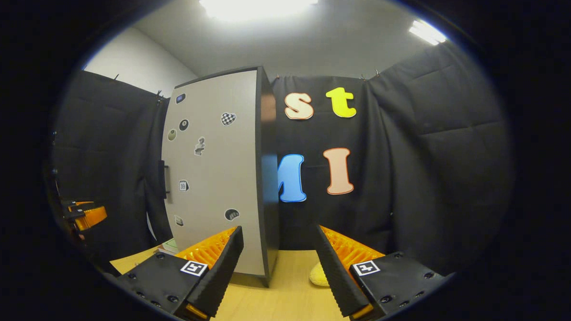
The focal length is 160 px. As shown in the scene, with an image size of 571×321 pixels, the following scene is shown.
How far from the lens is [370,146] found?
2.907ft

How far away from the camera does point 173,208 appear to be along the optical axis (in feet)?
1.375

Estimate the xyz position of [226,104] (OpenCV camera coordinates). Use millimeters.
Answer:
(-186, -207, 438)

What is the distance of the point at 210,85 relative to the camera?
1.460 ft

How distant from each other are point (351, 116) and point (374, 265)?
1.085 metres

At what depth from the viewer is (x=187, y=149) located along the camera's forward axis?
428 mm

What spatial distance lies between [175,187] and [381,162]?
1.073 metres

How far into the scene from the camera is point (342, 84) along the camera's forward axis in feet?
3.450

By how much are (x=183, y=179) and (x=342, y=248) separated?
50.0 centimetres

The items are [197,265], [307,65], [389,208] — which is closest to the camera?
[197,265]

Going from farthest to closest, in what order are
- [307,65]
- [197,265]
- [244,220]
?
[307,65], [244,220], [197,265]

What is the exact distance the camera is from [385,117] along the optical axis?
0.838 m

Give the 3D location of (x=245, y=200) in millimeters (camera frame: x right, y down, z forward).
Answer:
(-113, 129, 416)

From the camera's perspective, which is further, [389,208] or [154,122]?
[389,208]

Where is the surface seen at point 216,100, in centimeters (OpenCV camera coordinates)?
(-22.7, -22.8, 43.9)

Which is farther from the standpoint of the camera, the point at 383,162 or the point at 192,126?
the point at 383,162

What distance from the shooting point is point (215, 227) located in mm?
405

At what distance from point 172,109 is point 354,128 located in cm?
102.8

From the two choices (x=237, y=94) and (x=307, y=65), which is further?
(x=307, y=65)

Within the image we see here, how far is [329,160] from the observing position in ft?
3.046

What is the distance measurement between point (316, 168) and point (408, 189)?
23.14 inches

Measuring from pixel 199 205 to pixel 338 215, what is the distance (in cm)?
80.4

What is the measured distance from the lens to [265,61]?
3.307 feet
